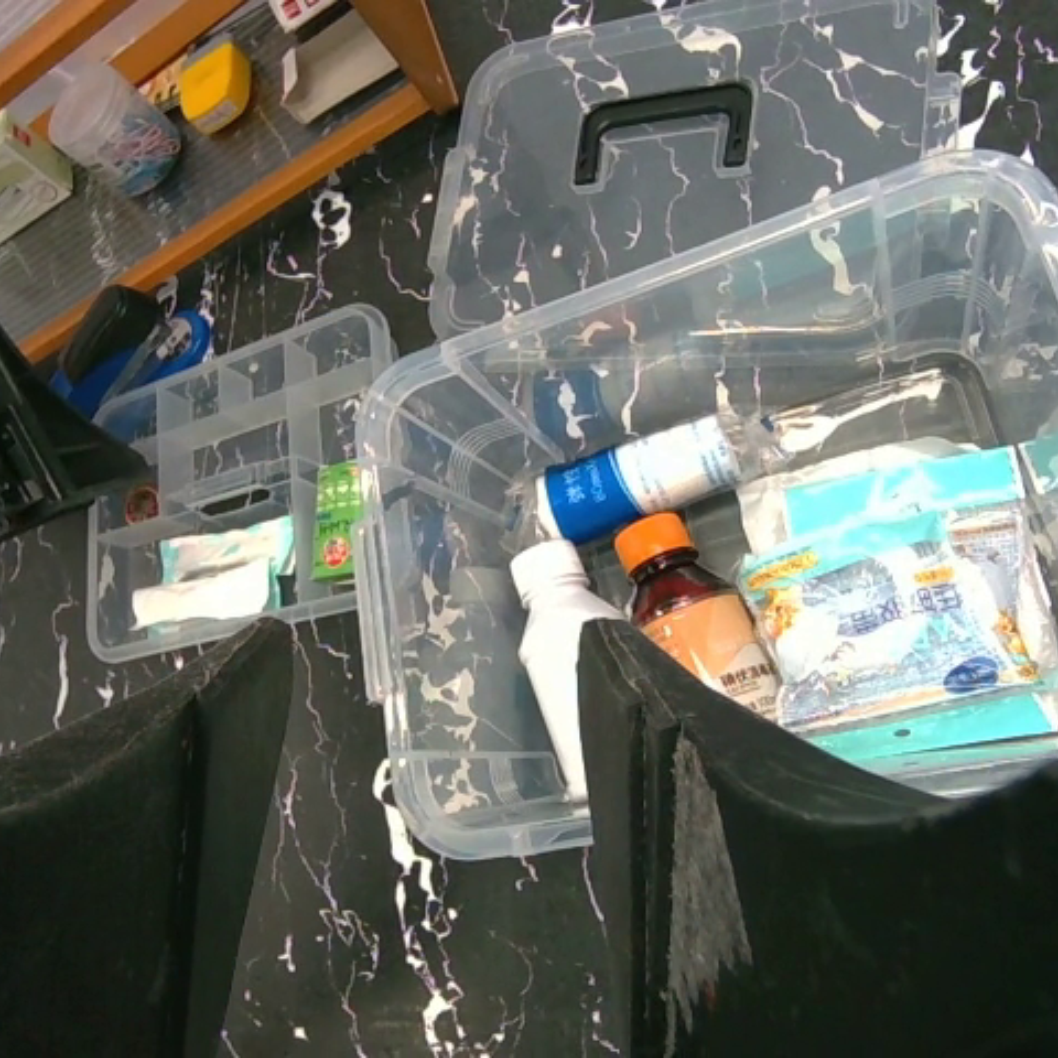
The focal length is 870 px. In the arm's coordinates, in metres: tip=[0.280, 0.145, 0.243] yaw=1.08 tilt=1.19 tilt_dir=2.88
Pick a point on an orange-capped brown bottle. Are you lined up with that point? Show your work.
Orange-capped brown bottle: at (677, 607)
Where the gripper would land, going straight down: (726, 705)
Error right in the image ≈ -0.005 m
Error up in the image ≈ 0.033 m
Image right, in the arm's axes = (cos(yaw), sin(yaw)) = (cos(1.08), sin(1.08)) = (0.471, 0.882)
Image up, in the arm's axes = (-sin(yaw), cos(yaw)) = (-0.882, 0.471)
Move = error right · image right + error up · image up = -0.005 · (0.471, 0.882) + 0.033 · (-0.882, 0.471) = (-0.031, 0.011) m
Target = tip + move = (0.280, 0.145) + (-0.031, 0.011) = (0.249, 0.156) m
Length of the move = √((-0.031)² + 0.011²) = 0.033 m
Lined up (within 0.02 m)? 0.033 ≥ 0.02, so no
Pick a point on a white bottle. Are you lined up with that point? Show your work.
White bottle: at (556, 640)
Where the gripper would land, going straight down: (726, 705)
Error right in the image ≈ -0.053 m
Error up in the image ≈ 0.024 m
Image right, in the arm's axes = (cos(yaw), sin(yaw)) = (cos(1.08), sin(1.08)) = (0.471, 0.882)
Image up, in the arm's axes = (-sin(yaw), cos(yaw)) = (-0.882, 0.471)
Move = error right · image right + error up · image up = -0.053 · (0.471, 0.882) + 0.024 · (-0.882, 0.471) = (-0.046, -0.035) m
Target = tip + move = (0.280, 0.145) + (-0.046, -0.035) = (0.234, 0.110) m
Length of the move = √((-0.046)² + (-0.035)²) = 0.058 m
Lined up (within 0.02 m)? 0.058 ≥ 0.02, so no
